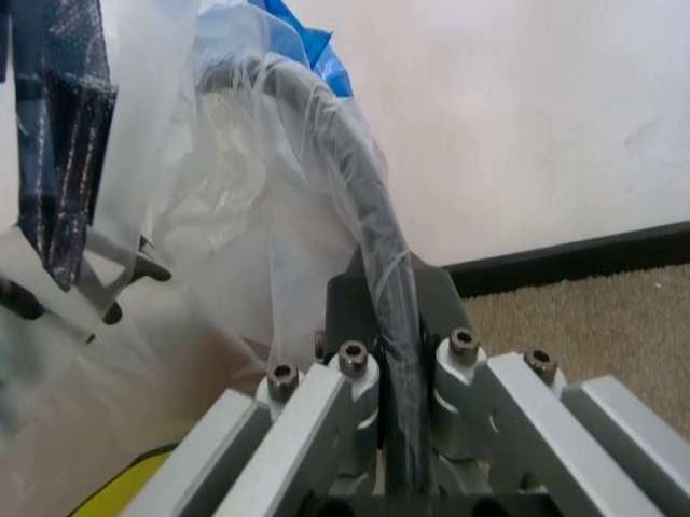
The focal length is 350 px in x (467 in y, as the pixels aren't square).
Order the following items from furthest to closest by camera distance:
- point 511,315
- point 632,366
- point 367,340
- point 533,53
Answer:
point 511,315 → point 632,366 → point 533,53 → point 367,340

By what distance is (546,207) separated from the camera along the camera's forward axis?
16.90 inches

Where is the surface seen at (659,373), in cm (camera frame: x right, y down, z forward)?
(35.7, 9.5, 38.8)

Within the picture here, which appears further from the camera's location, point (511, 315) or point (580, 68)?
point (511, 315)

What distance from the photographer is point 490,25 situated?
0.331 metres

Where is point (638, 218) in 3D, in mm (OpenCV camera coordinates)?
(368, -40, 428)

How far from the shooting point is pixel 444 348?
0.093 metres

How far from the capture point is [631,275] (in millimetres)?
459

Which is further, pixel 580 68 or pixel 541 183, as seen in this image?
pixel 541 183

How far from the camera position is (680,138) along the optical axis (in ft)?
1.226

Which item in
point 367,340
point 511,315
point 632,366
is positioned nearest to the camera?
point 367,340

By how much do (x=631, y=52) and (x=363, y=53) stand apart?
0.258 metres

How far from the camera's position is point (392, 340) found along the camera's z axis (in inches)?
3.88

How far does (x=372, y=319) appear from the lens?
10.4cm

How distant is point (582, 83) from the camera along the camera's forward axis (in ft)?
1.153

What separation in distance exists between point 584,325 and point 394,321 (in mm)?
452

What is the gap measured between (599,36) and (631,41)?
3.0 centimetres

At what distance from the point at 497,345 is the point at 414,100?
10.28 inches

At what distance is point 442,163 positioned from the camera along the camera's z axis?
1.346ft

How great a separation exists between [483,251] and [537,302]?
3.59 inches

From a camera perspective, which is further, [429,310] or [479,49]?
[479,49]

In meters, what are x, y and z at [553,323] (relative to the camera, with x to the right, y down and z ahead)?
(0.277, 0.062, 0.453)

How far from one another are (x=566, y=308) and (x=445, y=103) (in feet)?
0.880
